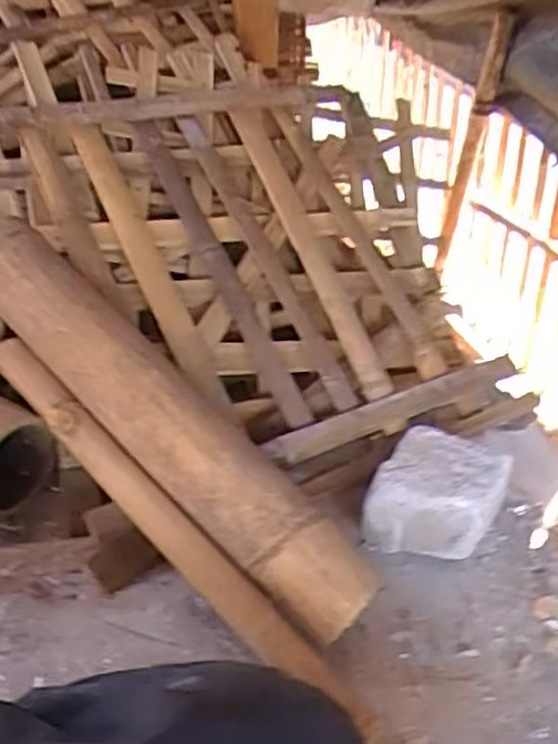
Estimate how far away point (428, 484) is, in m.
0.785
